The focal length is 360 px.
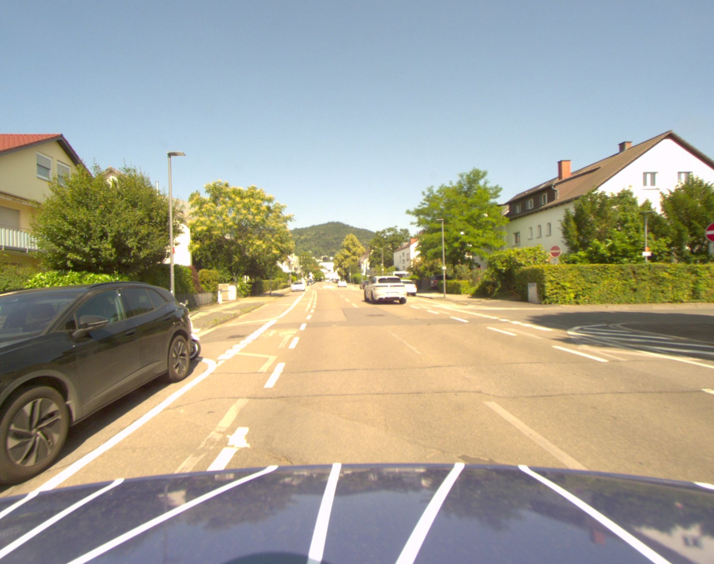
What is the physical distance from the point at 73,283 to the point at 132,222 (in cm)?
293

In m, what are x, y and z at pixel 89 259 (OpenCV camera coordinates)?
(-9.47, -0.79, 12.27)

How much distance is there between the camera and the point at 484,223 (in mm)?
31320

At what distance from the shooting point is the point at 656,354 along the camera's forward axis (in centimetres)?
813

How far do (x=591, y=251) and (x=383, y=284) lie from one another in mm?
11457

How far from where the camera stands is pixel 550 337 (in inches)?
409

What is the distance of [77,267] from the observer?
1275 cm

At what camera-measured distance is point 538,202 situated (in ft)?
98.1

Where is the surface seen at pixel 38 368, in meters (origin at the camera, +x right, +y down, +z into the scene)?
(-2.82, 0.76, 3.04)

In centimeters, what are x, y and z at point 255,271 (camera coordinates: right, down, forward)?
(-980, -105, 3427)

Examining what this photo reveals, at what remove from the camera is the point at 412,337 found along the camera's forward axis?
10286 mm

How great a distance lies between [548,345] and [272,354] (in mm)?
6642

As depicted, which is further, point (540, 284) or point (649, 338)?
point (540, 284)

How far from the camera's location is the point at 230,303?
83.0 feet

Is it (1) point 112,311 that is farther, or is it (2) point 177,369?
(2) point 177,369

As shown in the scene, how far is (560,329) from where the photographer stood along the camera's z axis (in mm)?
11777

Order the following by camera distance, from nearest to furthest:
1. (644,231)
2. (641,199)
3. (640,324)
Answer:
(640,324) → (644,231) → (641,199)

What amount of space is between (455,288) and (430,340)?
2190cm

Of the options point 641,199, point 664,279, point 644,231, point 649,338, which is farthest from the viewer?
point 641,199

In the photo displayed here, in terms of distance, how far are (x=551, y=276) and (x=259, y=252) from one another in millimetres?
21607

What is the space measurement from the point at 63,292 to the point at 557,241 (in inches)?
1157

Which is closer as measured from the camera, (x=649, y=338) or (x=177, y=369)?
(x=177, y=369)

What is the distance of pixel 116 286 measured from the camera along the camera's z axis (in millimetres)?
12624
